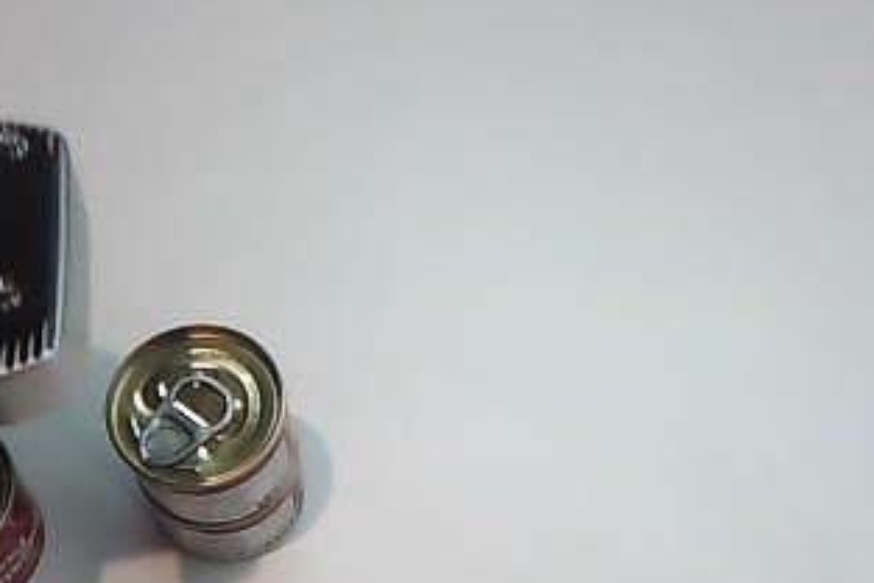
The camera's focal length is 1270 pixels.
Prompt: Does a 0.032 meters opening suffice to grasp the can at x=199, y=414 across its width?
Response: no

